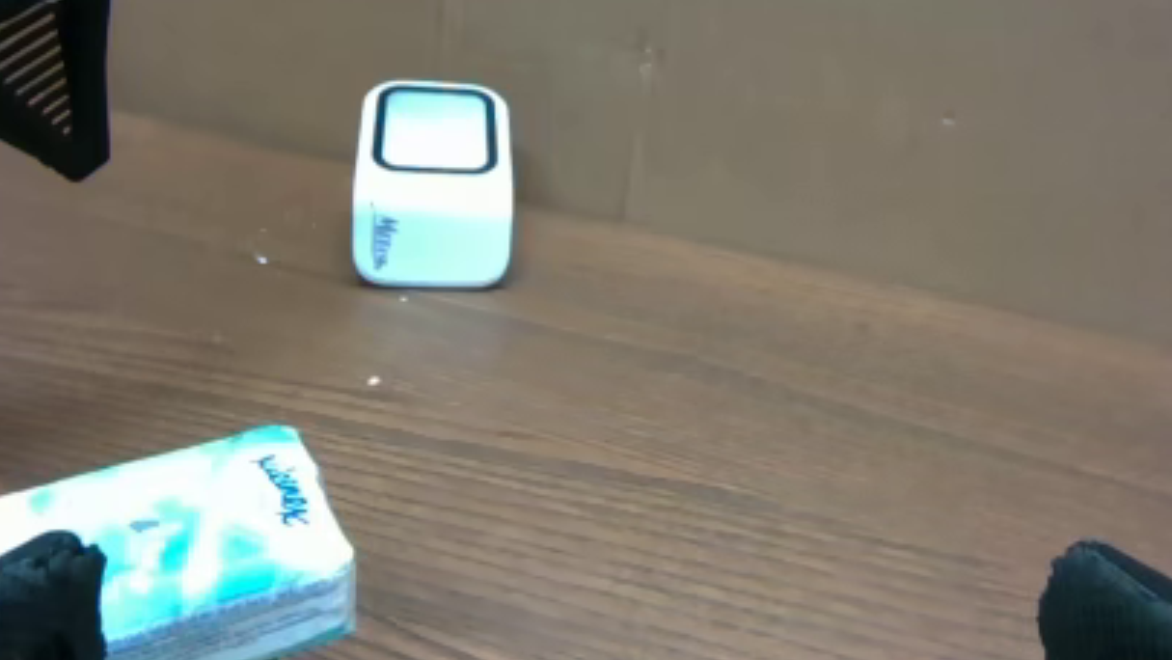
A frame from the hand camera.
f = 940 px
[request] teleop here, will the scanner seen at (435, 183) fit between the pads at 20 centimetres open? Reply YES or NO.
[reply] YES
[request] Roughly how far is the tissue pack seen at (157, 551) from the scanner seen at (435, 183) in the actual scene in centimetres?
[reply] It comes to 34.6 centimetres.
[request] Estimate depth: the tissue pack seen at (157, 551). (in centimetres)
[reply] Maybe 19.6 centimetres.
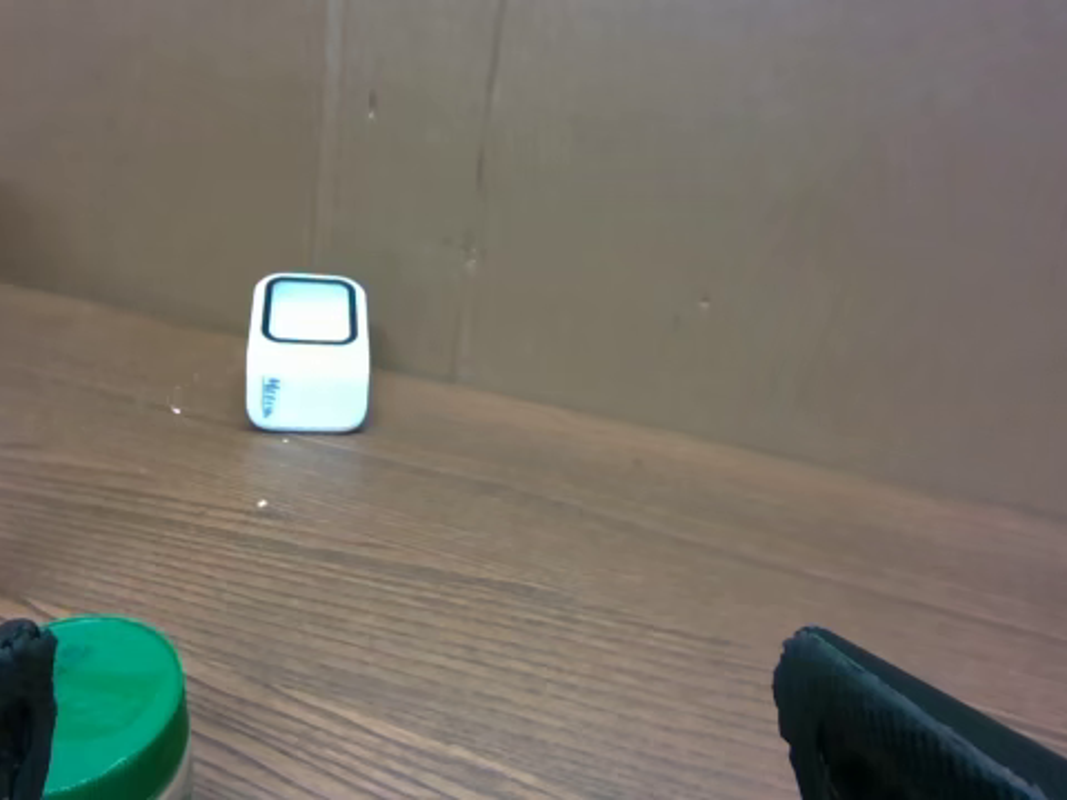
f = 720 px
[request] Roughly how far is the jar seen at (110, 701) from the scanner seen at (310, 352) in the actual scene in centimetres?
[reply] It comes to 34.6 centimetres.
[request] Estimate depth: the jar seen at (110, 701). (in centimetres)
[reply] Maybe 20.3 centimetres.
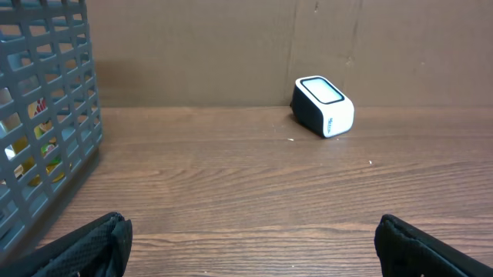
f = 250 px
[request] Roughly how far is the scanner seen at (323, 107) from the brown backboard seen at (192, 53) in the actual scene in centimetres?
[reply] It comes to 31.2 centimetres.
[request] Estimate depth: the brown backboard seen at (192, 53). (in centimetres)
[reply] Maybe 56.4 centimetres.
